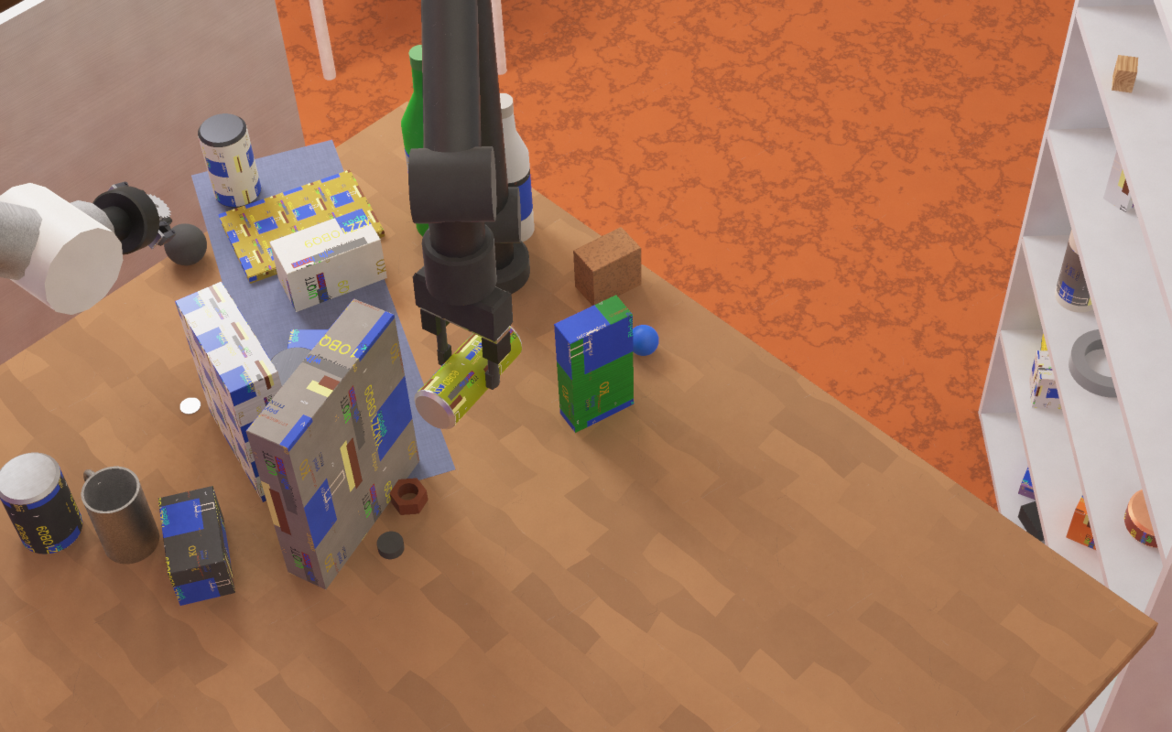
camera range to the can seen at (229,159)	2.32 meters
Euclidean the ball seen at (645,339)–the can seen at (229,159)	0.63 meters
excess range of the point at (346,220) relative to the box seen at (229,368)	0.34 meters
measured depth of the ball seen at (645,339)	2.17 meters
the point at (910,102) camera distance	3.71 meters
